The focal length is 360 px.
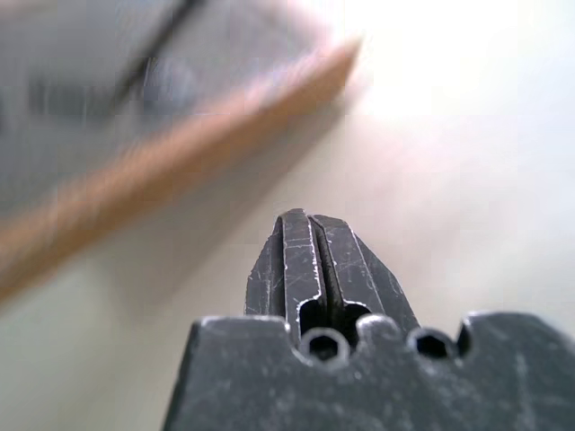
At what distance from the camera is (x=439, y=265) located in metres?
0.133

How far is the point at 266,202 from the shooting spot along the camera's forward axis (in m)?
0.156

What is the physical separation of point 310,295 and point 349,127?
11.5 cm

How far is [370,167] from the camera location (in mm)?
154

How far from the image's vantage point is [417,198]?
0.144 metres

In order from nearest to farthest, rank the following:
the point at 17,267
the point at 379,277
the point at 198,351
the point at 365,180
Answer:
1. the point at 198,351
2. the point at 379,277
3. the point at 17,267
4. the point at 365,180

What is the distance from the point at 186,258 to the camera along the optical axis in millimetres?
150

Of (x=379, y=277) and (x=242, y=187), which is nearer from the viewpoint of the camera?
(x=379, y=277)

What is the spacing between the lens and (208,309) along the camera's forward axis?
142 millimetres

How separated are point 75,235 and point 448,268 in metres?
0.134

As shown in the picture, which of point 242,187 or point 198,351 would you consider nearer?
point 198,351

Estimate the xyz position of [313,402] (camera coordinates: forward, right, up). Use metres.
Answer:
(0.044, 0.004, -0.023)

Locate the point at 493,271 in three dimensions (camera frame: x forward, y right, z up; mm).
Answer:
(129, 78, -21)

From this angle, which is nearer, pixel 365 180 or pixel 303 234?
pixel 303 234

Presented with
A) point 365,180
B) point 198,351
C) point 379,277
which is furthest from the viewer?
point 365,180

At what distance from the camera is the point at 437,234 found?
0.451 feet

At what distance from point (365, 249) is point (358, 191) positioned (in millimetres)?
77

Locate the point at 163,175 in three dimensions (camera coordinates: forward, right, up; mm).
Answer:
(125, -42, 14)

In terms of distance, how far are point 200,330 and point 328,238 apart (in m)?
0.037

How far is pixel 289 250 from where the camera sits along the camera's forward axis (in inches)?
2.97

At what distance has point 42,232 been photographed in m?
0.114

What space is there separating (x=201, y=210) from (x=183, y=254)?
0.021 m
